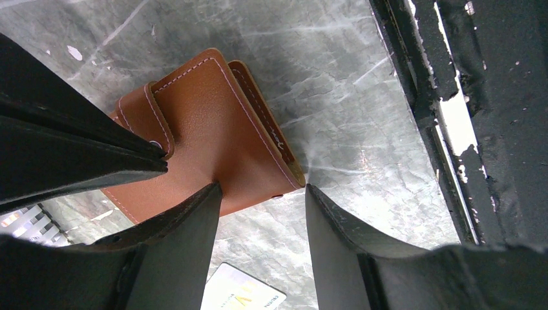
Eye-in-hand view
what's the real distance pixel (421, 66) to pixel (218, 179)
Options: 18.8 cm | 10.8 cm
10.8 cm
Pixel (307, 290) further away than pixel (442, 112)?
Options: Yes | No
Yes
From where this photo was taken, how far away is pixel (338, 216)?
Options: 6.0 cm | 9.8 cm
9.8 cm
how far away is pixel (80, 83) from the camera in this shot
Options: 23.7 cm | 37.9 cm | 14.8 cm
14.8 cm
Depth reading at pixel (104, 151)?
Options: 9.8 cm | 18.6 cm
9.8 cm
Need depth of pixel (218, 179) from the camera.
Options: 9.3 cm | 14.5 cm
14.5 cm
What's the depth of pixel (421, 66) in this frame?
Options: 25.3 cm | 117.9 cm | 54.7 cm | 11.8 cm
11.8 cm
